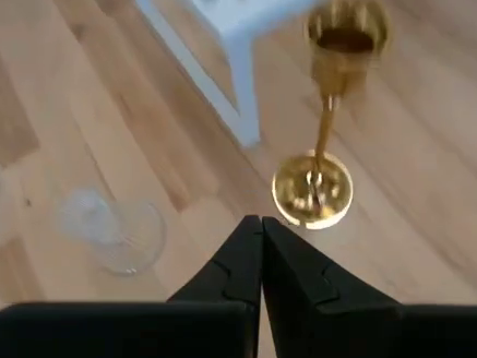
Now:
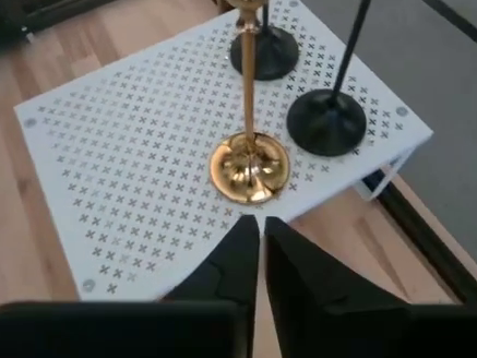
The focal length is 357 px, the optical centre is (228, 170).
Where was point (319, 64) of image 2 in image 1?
out of view
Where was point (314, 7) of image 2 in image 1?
out of view
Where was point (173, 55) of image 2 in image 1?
out of view
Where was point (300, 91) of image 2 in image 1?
out of view
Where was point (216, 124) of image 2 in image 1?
out of view
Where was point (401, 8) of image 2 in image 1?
out of view
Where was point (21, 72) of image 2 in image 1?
out of view
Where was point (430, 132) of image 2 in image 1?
out of view
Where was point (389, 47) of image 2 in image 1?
out of view
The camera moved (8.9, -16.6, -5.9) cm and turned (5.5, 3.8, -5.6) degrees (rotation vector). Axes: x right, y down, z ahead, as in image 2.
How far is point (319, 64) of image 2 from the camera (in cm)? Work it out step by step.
Match in image 1: out of view, so can't triangulate
Estimated depth ≈ 35.1 cm
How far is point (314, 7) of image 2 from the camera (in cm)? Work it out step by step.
Match in image 1: out of view, so can't triangulate
Estimated depth ≈ 184.0 cm
